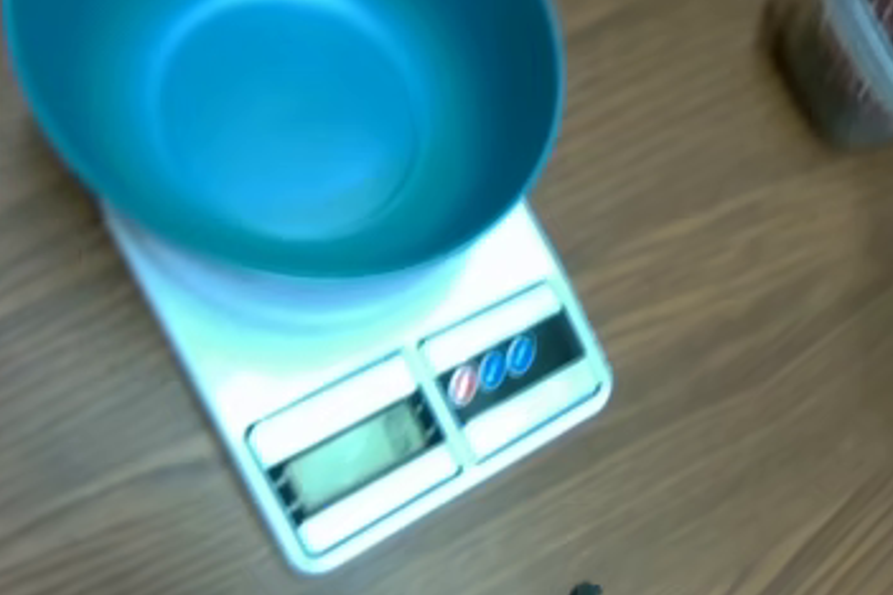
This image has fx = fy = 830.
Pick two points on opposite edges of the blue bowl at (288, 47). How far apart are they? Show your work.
Real size: about 16.0 cm
Edges: (21, 85), (560, 85)
Apparent size = 560 - 21 = 539 px
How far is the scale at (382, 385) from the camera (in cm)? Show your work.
Real size: about 15.1 cm
Edges: (202, 399), (535, 223)
Apparent size = sqrt((535 - 202)^2 + (399 - 223)^2) = 377 px
Depth = focal length * real size / apparent size = 830 * 15.1 / 377 = 33.2 cm
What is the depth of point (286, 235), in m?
0.303
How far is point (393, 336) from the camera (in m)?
0.326
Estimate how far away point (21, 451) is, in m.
0.290
